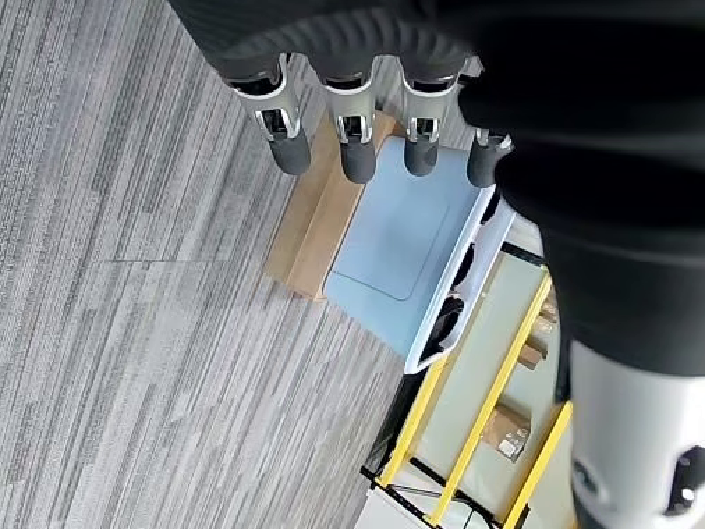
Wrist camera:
(1) Which one is deeper in the image, the surface at (x=144, y=336) or the surface at (x=181, y=386)?
A: the surface at (x=144, y=336)
B: the surface at (x=181, y=386)
Solution: B
(2) Now find how far the surface at (x=333, y=350) is from the surface at (x=128, y=80).
A: 34.8 cm
B: 50.5 cm
C: 106.4 cm
D: 73.3 cm
Solution: C
(3) Which is nearer in depth, the surface at (x=353, y=428) or the surface at (x=204, y=421)?
A: the surface at (x=204, y=421)
B: the surface at (x=353, y=428)
Solution: A
(4) Guess how far the surface at (x=624, y=338) is from the lens.
A: 12.5 cm
B: 2.8 cm
C: 1.3 cm
D: 5.9 cm
Solution: D
(5) Compared with the surface at (x=333, y=350), is the surface at (x=128, y=80) closer to the camera?
A: Yes
B: No
Solution: A
(6) What's the spatial distance between the surface at (x=144, y=336) and the surface at (x=204, y=421)?
A: 58.7 cm
B: 94.1 cm
C: 150.9 cm
D: 36.6 cm
Solution: D
